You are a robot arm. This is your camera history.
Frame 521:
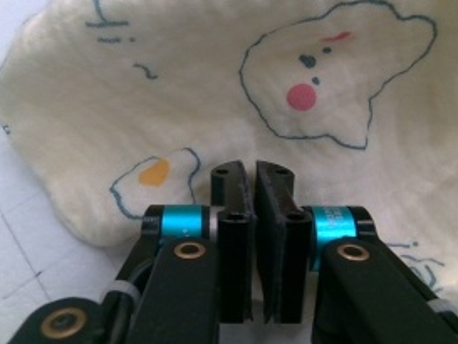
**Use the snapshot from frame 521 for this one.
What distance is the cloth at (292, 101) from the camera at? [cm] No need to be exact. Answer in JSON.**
{"answer_cm": 10}

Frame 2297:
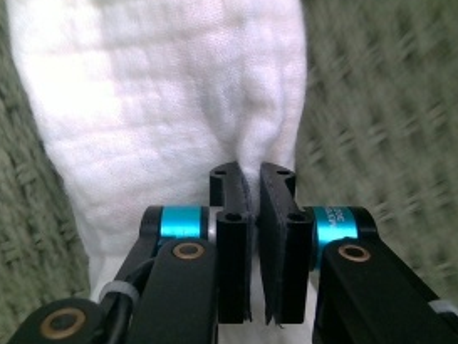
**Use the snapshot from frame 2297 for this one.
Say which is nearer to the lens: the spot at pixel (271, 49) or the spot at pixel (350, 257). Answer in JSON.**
{"answer": "spot at pixel (350, 257)"}

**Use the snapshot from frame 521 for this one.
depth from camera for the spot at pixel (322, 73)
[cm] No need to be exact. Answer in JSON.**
{"answer_cm": 10}

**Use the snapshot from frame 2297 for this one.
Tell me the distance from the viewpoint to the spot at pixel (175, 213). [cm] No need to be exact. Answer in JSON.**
{"answer_cm": 8}

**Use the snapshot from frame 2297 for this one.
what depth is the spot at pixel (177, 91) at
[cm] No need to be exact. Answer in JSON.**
{"answer_cm": 9}

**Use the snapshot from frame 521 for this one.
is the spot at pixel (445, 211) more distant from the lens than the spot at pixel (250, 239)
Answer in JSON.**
{"answer": true}

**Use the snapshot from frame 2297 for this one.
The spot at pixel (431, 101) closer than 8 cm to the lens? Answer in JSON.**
{"answer": false}

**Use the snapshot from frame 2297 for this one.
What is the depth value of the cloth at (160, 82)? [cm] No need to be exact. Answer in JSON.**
{"answer_cm": 9}

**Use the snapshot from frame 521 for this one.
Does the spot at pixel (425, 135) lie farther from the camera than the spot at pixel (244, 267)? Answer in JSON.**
{"answer": true}

